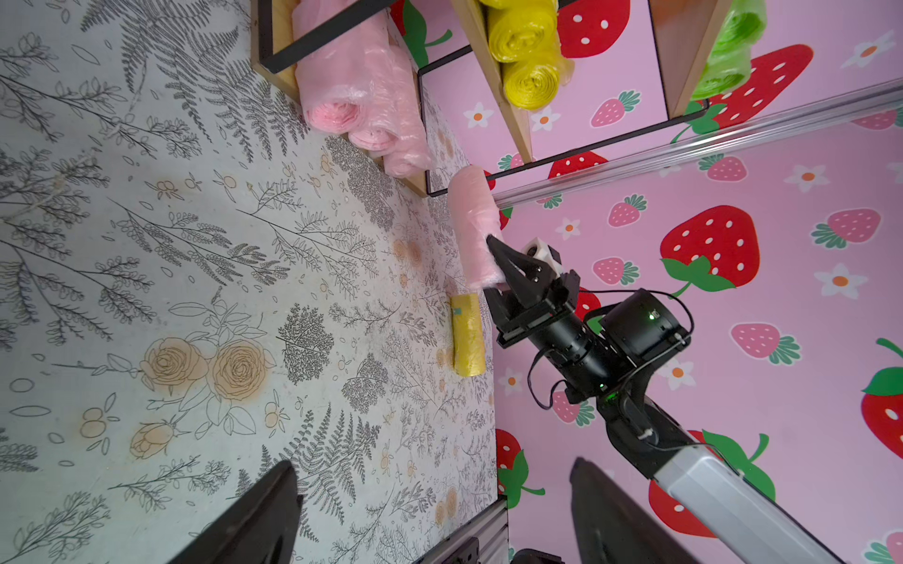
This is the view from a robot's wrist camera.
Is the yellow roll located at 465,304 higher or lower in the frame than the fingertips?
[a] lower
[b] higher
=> [b]
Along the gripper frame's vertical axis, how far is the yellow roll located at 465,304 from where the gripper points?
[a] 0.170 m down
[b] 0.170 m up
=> [a]
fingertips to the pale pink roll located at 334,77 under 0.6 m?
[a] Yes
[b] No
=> [a]
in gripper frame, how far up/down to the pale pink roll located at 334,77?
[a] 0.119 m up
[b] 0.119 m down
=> [a]
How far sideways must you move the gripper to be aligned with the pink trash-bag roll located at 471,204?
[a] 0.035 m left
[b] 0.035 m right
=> [b]
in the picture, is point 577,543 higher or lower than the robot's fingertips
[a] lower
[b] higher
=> [a]
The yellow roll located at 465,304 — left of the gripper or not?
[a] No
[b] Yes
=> [a]
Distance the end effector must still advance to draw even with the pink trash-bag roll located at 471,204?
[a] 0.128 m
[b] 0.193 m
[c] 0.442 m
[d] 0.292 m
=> [d]
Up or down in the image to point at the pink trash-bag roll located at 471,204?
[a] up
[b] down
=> [a]
